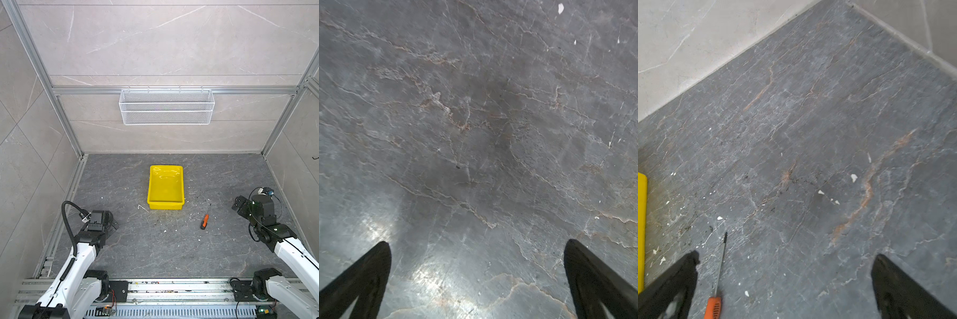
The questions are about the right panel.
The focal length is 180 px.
(1) What side-to-side motion aligns the claw with the screwdriver at x=718, y=275? (Unit: m)
Solution: left: 0.090 m
(2) Forward distance along the tool axis, fingertips to the screwdriver at x=718, y=275? (Unit: m)
Solution: 0.089 m
